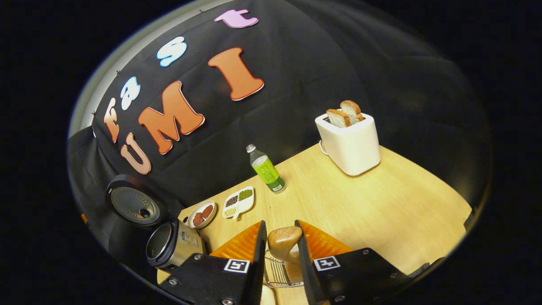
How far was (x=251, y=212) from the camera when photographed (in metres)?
0.463

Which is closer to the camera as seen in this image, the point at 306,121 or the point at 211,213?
the point at 211,213

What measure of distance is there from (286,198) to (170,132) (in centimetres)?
68.0

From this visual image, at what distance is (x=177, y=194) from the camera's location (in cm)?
81.5

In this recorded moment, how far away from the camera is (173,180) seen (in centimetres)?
74.3

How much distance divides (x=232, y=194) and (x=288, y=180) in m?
0.289

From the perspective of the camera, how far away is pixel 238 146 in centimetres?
69.7

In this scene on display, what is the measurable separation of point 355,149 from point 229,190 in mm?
651

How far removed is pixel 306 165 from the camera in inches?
22.18

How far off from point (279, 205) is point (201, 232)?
1.301 ft

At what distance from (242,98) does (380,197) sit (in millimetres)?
659

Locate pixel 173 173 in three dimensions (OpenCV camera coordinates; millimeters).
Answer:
(-600, 138, 722)

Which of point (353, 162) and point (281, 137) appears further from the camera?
point (281, 137)

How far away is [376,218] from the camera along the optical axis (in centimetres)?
20.5

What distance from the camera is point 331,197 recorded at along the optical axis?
13.53 inches

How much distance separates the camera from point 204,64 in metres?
0.504

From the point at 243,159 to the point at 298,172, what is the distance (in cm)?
30.9

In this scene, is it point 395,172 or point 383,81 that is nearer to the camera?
point 395,172

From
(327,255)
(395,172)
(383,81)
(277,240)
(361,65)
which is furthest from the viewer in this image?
(361,65)

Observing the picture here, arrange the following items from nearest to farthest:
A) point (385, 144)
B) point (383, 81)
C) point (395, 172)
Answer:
1. point (395, 172)
2. point (383, 81)
3. point (385, 144)

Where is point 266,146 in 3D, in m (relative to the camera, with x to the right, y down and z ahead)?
(-0.021, -0.033, 0.708)

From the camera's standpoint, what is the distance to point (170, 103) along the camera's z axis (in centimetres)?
55.5

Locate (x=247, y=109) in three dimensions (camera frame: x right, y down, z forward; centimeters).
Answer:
(-11.1, -22.7, 62.6)
